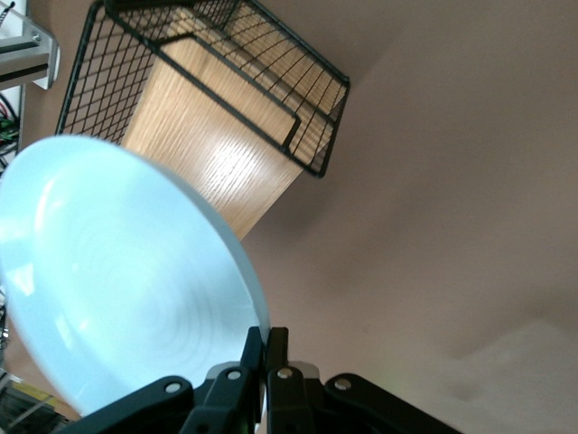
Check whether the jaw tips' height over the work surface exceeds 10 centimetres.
yes
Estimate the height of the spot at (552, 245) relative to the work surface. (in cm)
0.0 centimetres
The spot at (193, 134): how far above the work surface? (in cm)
15.5 centimetres
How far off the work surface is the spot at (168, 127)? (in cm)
15.4 centimetres
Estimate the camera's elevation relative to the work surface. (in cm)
43.6 centimetres
